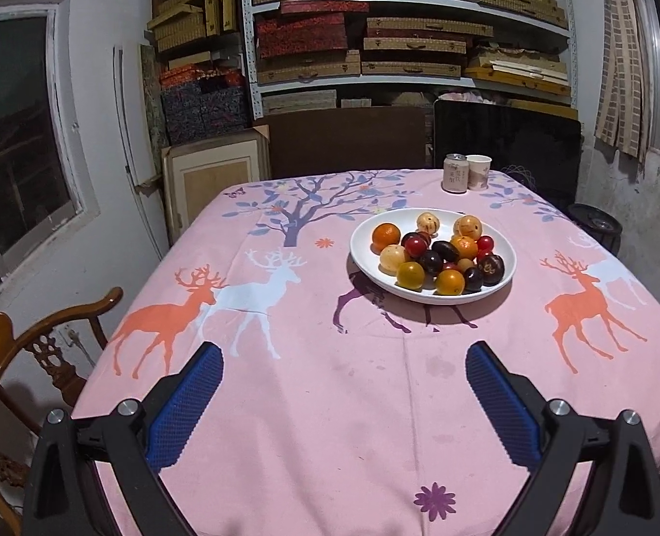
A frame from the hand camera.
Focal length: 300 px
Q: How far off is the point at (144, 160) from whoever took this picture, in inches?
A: The distance from the camera to the point at (144, 160) is 54.2 inches.
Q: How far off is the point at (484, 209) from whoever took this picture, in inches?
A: The distance from the camera to the point at (484, 209) is 23.6 inches.
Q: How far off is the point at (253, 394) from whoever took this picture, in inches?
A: The distance from the camera to the point at (253, 394) is 10.9 inches.
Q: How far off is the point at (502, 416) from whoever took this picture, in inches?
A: The distance from the camera to the point at (502, 416) is 2.9 inches.
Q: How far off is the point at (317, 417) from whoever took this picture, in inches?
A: The distance from the camera to the point at (317, 417) is 9.9 inches.
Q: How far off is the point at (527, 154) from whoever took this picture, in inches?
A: The distance from the camera to the point at (527, 154) is 51.7 inches.
